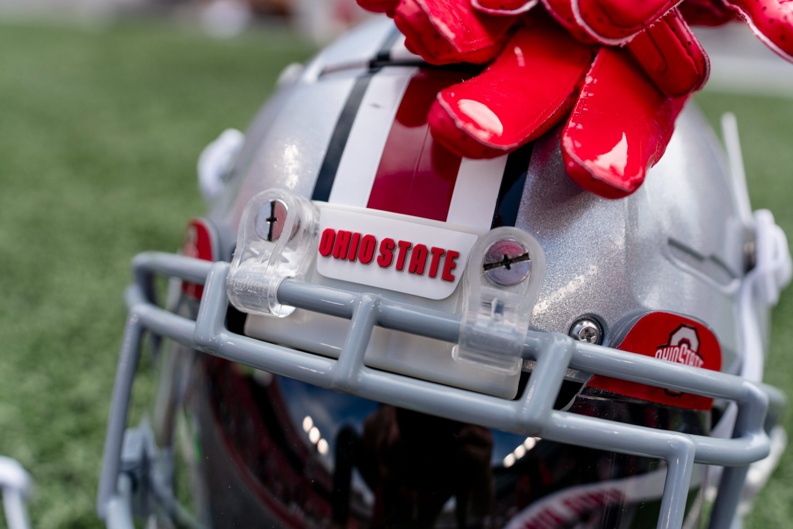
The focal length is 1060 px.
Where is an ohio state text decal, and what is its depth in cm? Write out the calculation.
Location: (392, 252)
Edges: (320, 241), (463, 265)
Size in pixels = sqrt((463 - 320)^2 + (265 - 241)^2) = 145 px
Real size ≈ 5.5 cm
Distance from the camera = focal length * real size / size in pixels = 1060 * 5.5 / 145 = 40.2 cm
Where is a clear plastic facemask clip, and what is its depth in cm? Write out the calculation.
Location: (500, 298)
Edges: (485, 366), (514, 228)
Size in pixels = sqrt((514 - 485)^2 + (366 - 228)^2) = 141 px
Real size ≈ 5.1 cm
Distance from the camera = focal length * real size / size in pixels = 1060 * 5.1 / 141 = 38.3 cm
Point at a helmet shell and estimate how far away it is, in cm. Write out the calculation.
Location: (561, 214)
Edges: (263, 111), (743, 274)
Size in pixels = sqrt((743 - 263)^2 + (274 - 111)^2) = 507 px
Real size ≈ 20.9 cm
Distance from the camera = focal length * real size / size in pixels = 1060 * 20.9 / 507 = 43.7 cm
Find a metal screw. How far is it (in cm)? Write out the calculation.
Location: (507, 262)
Edges: (484, 260), (530, 264)
Size in pixels = sqrt((530 - 484)^2 + (264 - 260)^2) = 46 px
Real size ≈ 1.7 cm
Distance from the camera = focal length * real size / size in pixels = 1060 * 1.7 / 46 = 39.2 cm
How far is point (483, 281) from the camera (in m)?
0.382
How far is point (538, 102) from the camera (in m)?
0.394
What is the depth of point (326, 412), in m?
0.466
